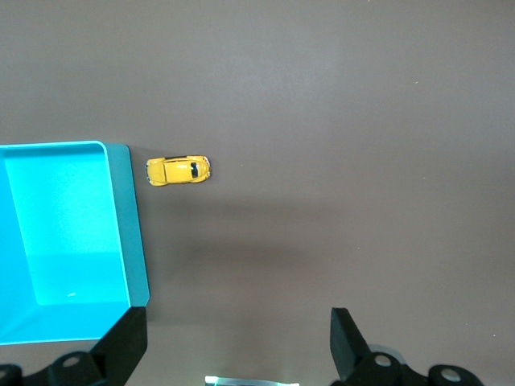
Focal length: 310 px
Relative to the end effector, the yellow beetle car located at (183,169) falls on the left.
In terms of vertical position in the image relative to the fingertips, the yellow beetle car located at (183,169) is further up.
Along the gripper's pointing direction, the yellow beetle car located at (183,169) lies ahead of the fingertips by 365 millimetres.
